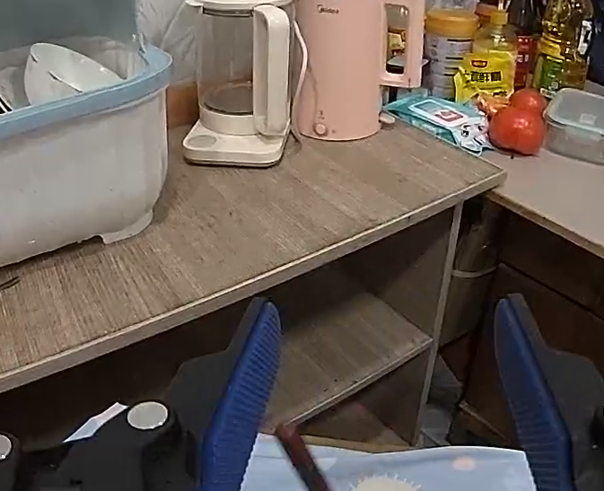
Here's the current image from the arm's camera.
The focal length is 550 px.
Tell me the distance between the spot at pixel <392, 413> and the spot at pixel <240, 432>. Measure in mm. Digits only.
1151
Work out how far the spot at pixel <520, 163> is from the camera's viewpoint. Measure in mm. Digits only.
820
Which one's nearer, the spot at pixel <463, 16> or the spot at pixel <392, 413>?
spot at pixel <463, 16>
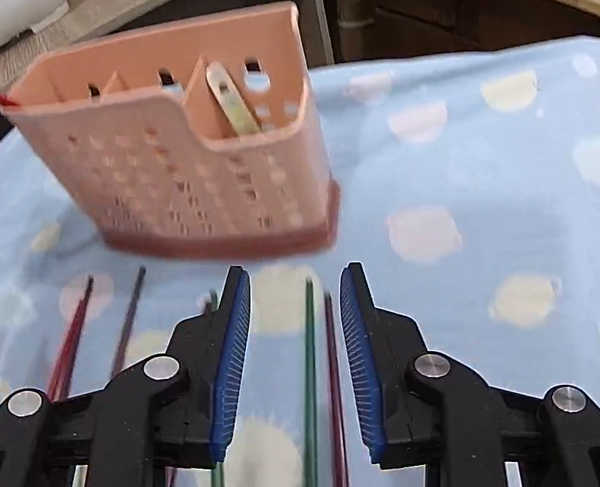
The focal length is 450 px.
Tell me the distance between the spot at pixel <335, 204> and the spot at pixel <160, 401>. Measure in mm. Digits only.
251
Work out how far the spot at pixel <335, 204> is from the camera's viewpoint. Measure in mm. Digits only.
316
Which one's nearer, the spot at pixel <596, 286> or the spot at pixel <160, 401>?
spot at pixel <160, 401>
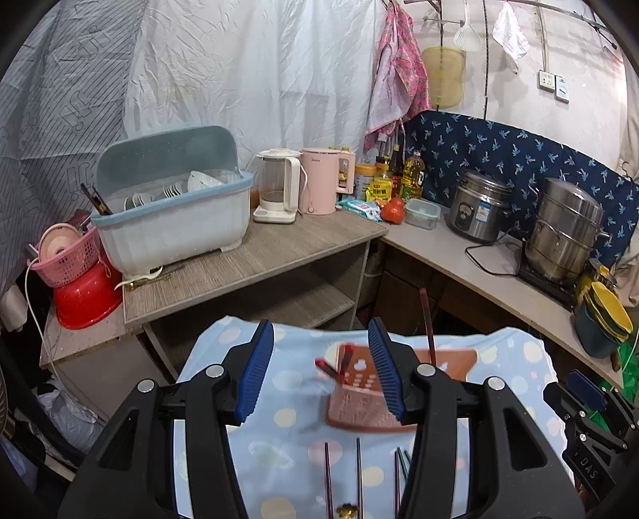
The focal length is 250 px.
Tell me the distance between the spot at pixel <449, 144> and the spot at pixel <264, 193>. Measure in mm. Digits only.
959
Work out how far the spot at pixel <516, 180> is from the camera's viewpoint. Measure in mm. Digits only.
826
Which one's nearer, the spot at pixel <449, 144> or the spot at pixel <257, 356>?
spot at pixel <257, 356>
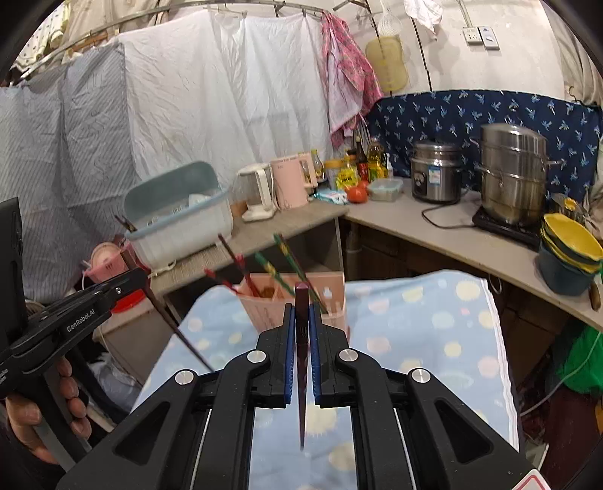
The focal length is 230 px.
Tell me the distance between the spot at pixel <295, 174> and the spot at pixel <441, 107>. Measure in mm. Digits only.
824
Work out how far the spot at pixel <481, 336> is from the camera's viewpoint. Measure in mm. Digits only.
332
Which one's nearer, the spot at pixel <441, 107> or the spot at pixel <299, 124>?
spot at pixel <441, 107>
